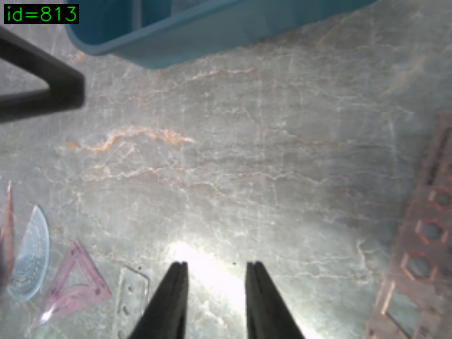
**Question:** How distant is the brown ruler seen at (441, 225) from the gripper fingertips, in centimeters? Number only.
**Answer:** 12.3

